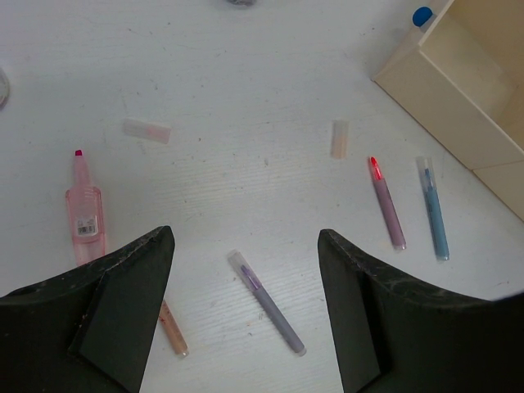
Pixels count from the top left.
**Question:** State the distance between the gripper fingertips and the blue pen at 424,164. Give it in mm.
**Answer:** 305

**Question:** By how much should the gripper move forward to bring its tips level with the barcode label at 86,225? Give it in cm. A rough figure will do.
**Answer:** 7

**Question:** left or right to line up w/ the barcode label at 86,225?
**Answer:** left

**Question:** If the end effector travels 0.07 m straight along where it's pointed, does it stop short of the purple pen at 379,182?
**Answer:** yes

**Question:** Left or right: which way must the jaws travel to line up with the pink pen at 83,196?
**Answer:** left

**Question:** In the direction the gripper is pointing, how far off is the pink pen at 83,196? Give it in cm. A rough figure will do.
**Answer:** 9

